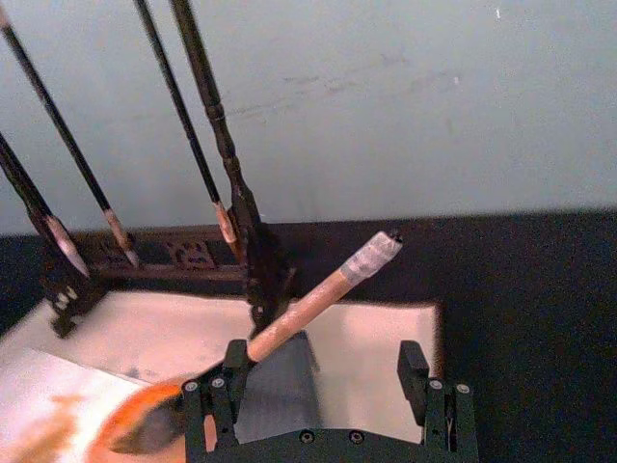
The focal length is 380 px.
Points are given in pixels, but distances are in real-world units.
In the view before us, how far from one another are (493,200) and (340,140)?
0.608 feet

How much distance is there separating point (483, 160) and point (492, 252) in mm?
102

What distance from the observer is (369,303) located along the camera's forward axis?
0.356m

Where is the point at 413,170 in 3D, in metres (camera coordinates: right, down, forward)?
(0.122, -0.071, 0.435)

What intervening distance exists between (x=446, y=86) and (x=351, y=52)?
101mm

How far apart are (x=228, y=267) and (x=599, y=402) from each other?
0.968 ft

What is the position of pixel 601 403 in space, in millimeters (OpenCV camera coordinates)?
(188, 110, 240)

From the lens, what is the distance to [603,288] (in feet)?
1.013

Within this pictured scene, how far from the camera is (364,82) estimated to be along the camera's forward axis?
0.396 metres

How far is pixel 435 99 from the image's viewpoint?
1.267 feet

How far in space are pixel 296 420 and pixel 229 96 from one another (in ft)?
1.182

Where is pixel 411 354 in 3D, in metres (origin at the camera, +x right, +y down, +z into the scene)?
(0.043, 0.050, 0.154)

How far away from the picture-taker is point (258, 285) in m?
0.327

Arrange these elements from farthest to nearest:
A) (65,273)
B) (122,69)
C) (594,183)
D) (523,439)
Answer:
(122,69)
(65,273)
(594,183)
(523,439)

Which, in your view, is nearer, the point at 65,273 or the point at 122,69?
the point at 65,273

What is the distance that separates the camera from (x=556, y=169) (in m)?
0.389

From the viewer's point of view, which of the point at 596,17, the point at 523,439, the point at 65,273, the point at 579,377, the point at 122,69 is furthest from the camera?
the point at 122,69

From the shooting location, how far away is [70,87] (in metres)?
0.511

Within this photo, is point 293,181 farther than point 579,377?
Yes

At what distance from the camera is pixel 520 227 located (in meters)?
0.395

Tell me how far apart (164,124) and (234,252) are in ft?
0.887

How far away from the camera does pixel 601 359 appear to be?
0.263 metres

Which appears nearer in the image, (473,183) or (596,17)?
(596,17)
